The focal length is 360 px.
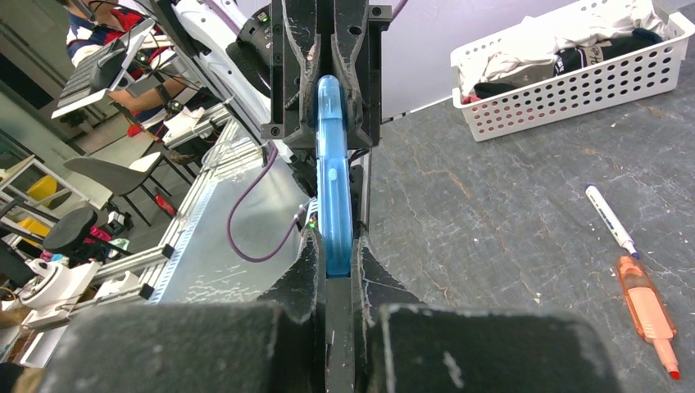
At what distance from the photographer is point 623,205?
0.409m

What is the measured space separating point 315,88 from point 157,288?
2.489ft

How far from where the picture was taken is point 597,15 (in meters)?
0.532

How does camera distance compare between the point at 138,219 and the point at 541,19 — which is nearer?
the point at 541,19

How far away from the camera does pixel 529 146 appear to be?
0.541 meters

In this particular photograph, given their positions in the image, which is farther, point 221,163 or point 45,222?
point 45,222

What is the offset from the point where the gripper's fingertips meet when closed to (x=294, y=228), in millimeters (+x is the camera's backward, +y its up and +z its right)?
(-526, -41, -96)

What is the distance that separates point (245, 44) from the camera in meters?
0.301

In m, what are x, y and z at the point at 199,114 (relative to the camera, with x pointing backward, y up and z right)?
(-1.430, 0.339, -0.592)

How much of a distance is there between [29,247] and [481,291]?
3.514 m

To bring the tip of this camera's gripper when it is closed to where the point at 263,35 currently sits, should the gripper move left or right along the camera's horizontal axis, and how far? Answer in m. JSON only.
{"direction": "left", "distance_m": 0.067}

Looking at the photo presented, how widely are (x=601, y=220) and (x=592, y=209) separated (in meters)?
0.020

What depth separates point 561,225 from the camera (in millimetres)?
428

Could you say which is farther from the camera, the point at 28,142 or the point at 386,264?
the point at 28,142

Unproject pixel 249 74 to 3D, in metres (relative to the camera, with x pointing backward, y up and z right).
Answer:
(-0.365, 0.127, -0.099)

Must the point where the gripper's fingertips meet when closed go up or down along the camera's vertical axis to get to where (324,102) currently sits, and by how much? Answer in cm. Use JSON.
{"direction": "up", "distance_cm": 5.6}

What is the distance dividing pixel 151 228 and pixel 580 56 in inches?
131.36

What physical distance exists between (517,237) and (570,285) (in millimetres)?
85

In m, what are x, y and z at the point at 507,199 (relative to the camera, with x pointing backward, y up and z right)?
(-0.492, -0.002, 0.226)

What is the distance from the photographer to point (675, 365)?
0.291 metres

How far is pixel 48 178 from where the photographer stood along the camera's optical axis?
4265 millimetres

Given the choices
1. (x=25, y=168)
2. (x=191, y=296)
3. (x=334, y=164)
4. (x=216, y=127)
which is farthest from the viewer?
(x=25, y=168)

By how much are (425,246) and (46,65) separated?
19.231 feet

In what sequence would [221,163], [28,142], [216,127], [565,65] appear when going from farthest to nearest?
[28,142]
[216,127]
[221,163]
[565,65]

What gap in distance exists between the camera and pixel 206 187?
3.277 ft

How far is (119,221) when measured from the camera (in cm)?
320.3

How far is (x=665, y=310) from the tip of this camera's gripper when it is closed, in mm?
353
